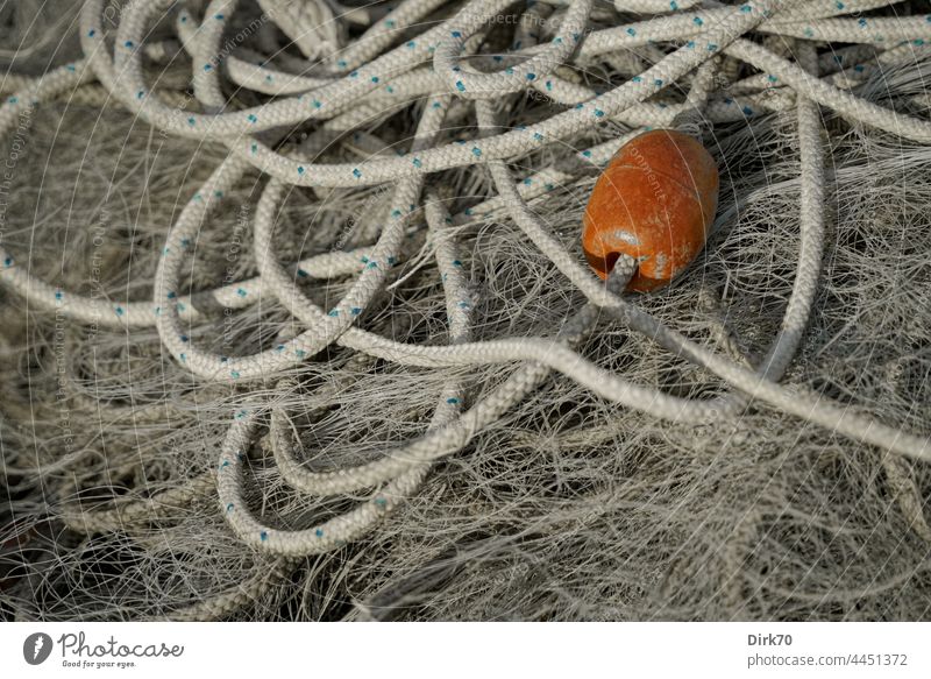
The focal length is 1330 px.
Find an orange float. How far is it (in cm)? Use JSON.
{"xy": [652, 207], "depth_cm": 72.1}
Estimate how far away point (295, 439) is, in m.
0.764
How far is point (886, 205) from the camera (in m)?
0.771
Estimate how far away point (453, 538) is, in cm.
73.6
